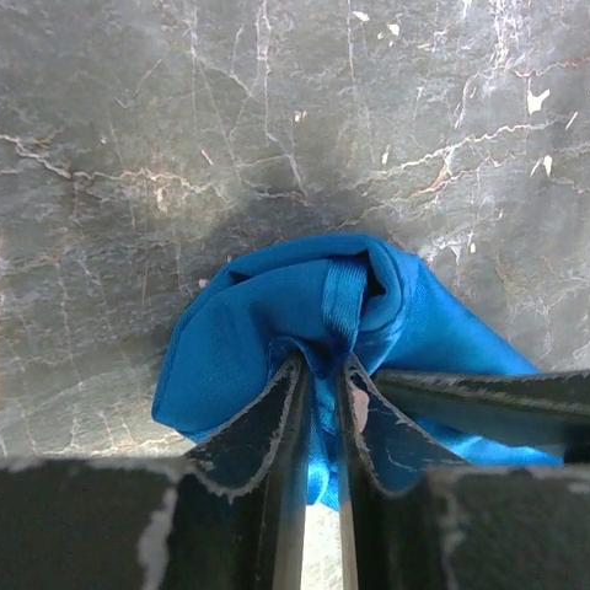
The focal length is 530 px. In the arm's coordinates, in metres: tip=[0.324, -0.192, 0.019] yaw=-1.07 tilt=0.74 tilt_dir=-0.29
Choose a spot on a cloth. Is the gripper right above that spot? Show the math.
Cloth: pixel (331, 295)
Where the gripper would land: (300, 347)
Offset right in the picture: about -0.003 m
Offset up in the picture: about 0.024 m
Picture right, in the arm's axes = (cos(yaw), sin(yaw)) = (cos(-1.07), sin(-1.07)) = (0.480, -0.877)
Picture up, in the arm's axes = (-sin(yaw), cos(yaw)) = (0.877, 0.480)
Move = offset right * picture right + offset up * picture up = -0.003 * (0.480, -0.877) + 0.024 * (0.877, 0.480) = (0.020, 0.014) m
New position = tip + move = (0.324, -0.192) + (0.020, 0.014) = (0.344, -0.178) m
Length of the move = sqrt(0.020^2 + 0.014^2) = 0.024 m
Lined up (within 0.02 m)? 0.024 >= 0.02, so no
